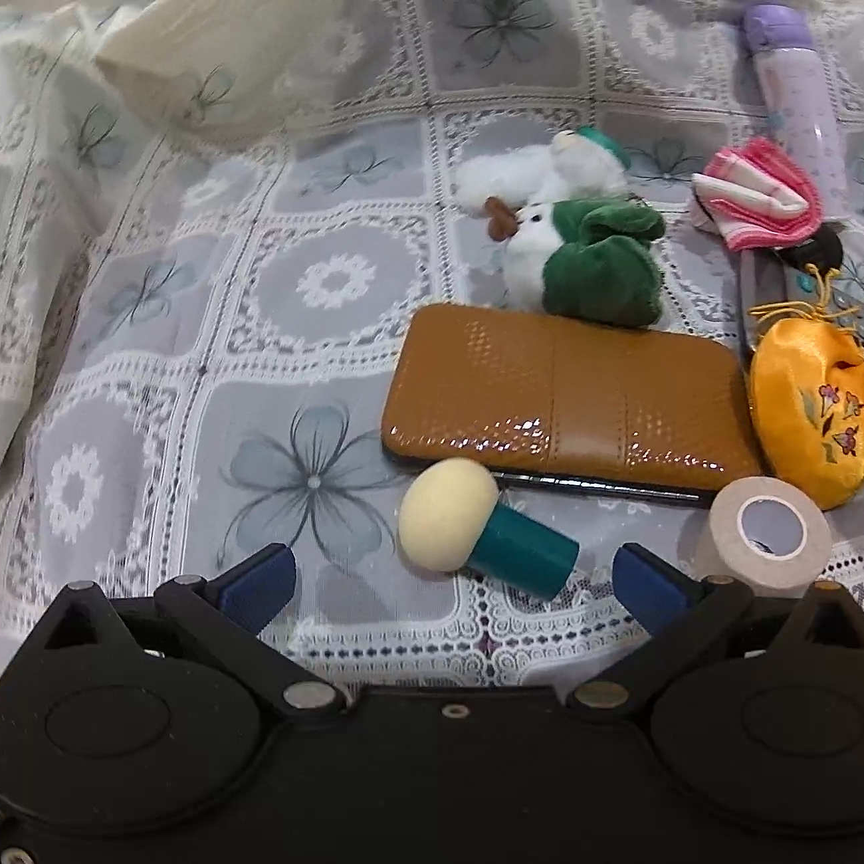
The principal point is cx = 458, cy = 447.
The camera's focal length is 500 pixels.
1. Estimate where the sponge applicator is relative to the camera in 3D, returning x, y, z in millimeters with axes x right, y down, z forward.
(-1, 27, 149)
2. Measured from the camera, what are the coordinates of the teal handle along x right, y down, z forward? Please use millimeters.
(18, 36, 148)
